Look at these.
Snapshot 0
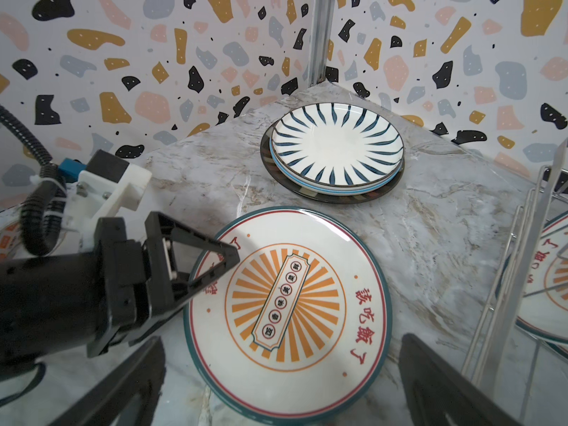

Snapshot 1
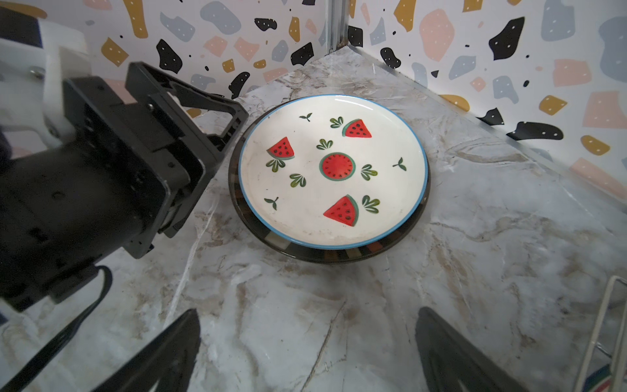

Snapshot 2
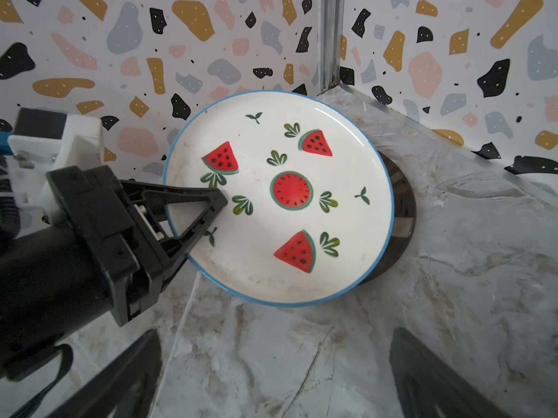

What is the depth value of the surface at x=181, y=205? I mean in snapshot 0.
332 mm
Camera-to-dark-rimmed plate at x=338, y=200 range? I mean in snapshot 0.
311 mm
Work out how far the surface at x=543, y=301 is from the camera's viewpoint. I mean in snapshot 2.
224 mm
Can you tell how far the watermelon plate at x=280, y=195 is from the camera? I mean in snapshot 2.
223 mm
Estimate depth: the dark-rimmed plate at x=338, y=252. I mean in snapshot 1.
195 mm
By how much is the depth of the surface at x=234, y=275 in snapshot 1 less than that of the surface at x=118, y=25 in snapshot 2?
100 mm
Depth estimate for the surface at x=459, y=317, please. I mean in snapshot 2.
225 mm
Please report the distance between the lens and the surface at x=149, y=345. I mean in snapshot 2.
85 mm
